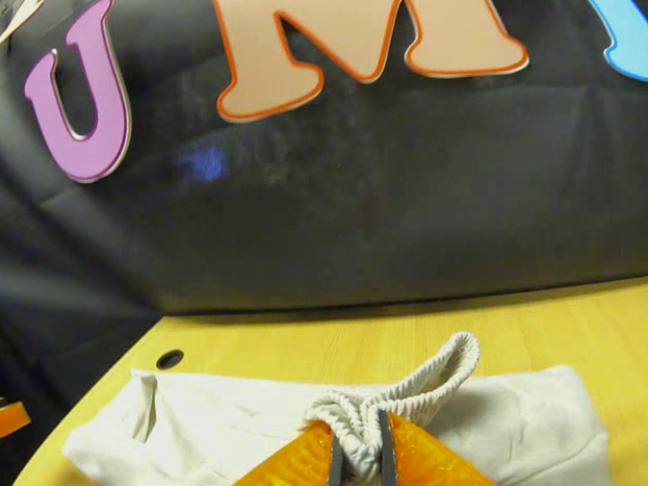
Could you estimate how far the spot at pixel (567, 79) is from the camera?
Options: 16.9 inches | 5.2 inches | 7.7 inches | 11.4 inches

11.4 inches

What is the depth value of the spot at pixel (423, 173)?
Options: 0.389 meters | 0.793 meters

0.389 meters

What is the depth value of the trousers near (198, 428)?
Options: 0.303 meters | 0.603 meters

0.303 meters

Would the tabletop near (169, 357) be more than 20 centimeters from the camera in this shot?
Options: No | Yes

Yes

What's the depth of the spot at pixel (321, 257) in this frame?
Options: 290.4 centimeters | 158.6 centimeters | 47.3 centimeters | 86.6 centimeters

47.3 centimeters

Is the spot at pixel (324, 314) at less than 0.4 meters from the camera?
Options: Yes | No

No

